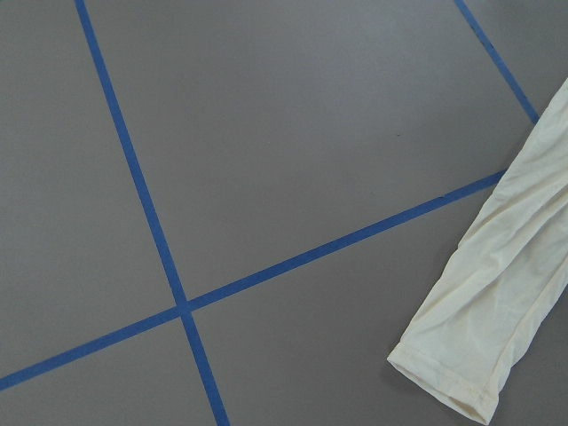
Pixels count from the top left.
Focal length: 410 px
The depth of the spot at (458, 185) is 40.9 cm.
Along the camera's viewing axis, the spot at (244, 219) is 39.6 cm out.
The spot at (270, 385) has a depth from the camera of 35.6 cm.
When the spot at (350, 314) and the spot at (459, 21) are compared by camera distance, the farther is the spot at (459, 21).
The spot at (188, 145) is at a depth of 41.7 cm.
